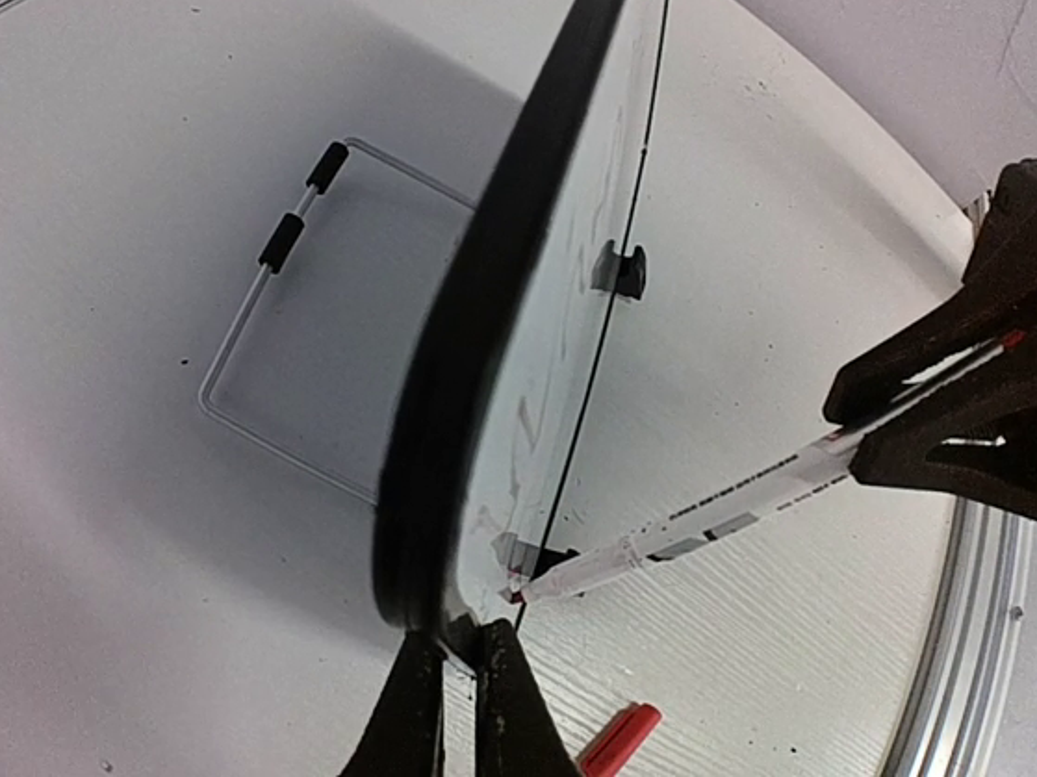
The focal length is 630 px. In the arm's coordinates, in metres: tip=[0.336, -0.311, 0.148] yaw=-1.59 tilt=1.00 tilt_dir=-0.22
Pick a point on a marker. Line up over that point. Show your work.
Marker: at (819, 466)
Spot straight below the gripper: (357, 646)
Gap right in the image ≈ 0.071 m
Gap up in the image ≈ 0.028 m
Image right, in the arm's axes = (cos(yaw), sin(yaw)) = (cos(-1.59), sin(-1.59)) = (-0.019, -1.000)
Image up, in the arm's axes = (-sin(yaw), cos(yaw)) = (1.000, -0.019)
Move = gap right × image right + gap up × image up = 0.071 × (-0.019, -1.000) + 0.028 × (1.000, -0.019) = (0.027, -0.072) m
Target = tip + move = (0.336, -0.311) + (0.027, -0.072) = (0.363, -0.383) m
Length of the move = √(0.027² + (-0.072)²) = 0.077 m
Lined up already (within 0.02 m)? 0.077 ≥ 0.02, so no
